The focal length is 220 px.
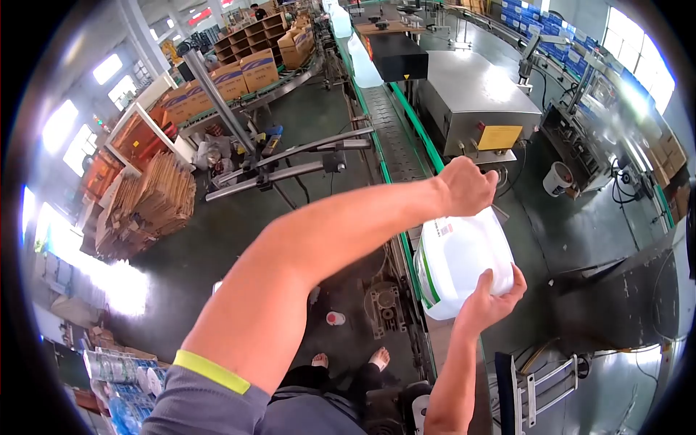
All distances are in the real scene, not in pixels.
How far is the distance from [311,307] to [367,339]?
46.2 centimetres

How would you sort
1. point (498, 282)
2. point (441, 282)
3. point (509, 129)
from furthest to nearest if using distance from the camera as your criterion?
point (509, 129), point (441, 282), point (498, 282)

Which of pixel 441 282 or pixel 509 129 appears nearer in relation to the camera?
pixel 441 282

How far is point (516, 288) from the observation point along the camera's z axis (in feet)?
0.949

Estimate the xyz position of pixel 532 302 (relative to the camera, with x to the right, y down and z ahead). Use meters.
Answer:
(1.216, 0.540, 1.225)

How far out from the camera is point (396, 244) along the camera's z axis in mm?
726

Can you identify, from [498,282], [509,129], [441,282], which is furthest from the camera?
[509,129]

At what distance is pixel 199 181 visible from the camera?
7.441 ft

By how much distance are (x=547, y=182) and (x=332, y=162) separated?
2243mm

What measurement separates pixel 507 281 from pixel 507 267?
0.074 ft

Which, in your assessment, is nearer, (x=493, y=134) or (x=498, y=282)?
(x=498, y=282)

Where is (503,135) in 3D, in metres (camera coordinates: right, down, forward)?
(0.590, -0.399, 0.761)

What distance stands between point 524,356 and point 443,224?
1536mm

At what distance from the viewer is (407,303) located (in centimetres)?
65.5

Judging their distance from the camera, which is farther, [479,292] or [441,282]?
[441,282]

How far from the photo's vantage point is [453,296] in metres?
0.366

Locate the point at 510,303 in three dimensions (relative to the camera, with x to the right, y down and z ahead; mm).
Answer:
(229, 117, 284)

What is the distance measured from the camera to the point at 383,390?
515mm

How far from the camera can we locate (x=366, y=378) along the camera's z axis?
1268 millimetres

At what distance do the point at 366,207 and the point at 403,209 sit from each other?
50 millimetres

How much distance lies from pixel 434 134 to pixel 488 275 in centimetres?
79.3

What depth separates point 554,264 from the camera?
149.0cm

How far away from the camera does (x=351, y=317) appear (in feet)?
4.915
